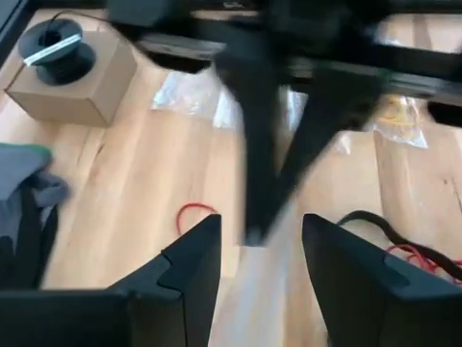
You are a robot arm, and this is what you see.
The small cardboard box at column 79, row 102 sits 30.7 centimeters from the gripper's fingertips.
